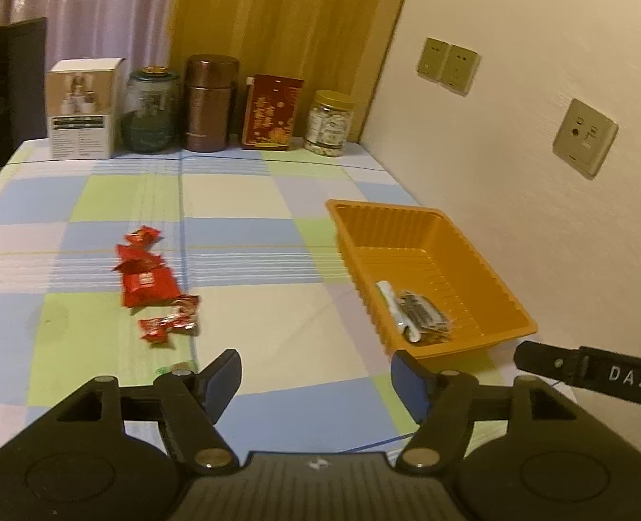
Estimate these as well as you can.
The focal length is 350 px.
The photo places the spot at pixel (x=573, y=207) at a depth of 40.4 centimeters.
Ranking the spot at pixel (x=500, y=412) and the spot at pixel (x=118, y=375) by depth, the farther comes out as the spot at pixel (x=118, y=375).
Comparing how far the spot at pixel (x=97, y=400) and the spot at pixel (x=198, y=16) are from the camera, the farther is the spot at pixel (x=198, y=16).
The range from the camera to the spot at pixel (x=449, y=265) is 52.4 centimeters.
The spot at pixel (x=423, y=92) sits 68.0 centimeters from the camera.
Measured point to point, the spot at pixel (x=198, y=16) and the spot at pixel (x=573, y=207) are 76.2 centimeters apart.
